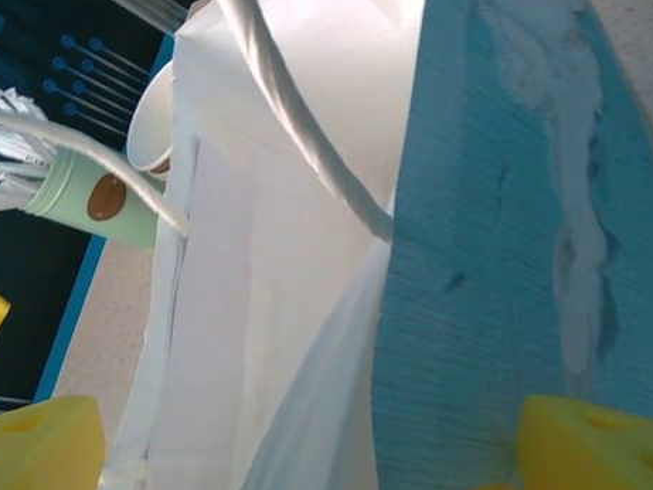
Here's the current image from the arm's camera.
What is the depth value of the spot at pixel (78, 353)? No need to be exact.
Maybe 73 centimeters.
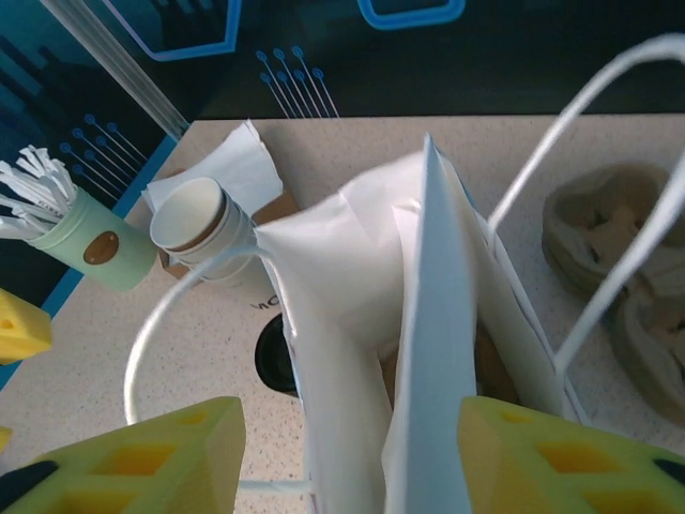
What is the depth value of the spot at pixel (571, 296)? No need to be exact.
Maybe 41 centimeters.
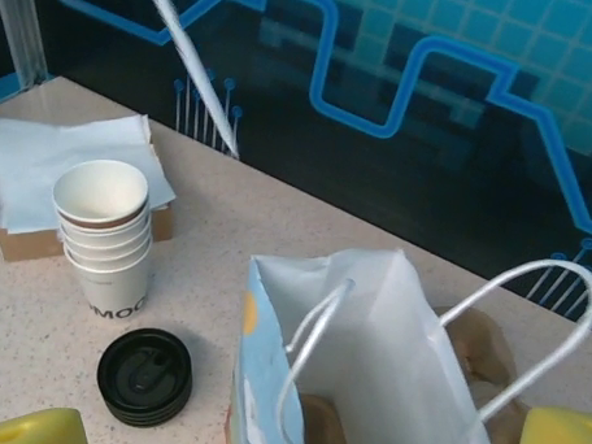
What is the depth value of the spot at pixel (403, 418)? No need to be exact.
Maybe 37 centimeters.
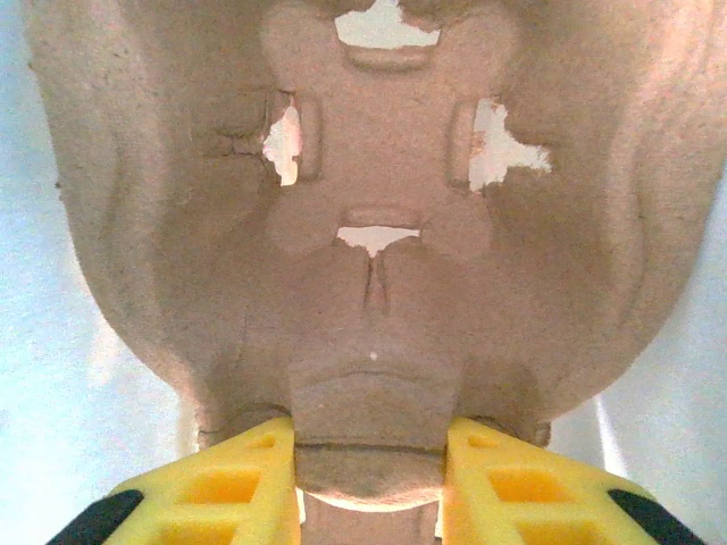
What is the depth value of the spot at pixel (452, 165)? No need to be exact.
Maybe 11 centimeters.
